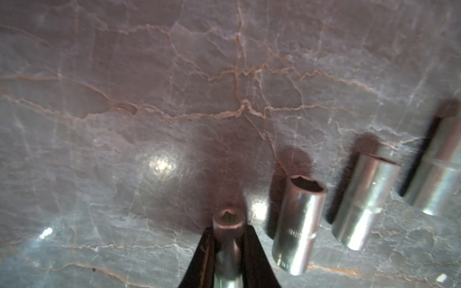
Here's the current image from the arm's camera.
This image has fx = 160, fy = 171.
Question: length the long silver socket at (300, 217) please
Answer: It comes to about 1.9 in.

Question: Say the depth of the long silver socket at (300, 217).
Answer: The depth is 3.1 in.

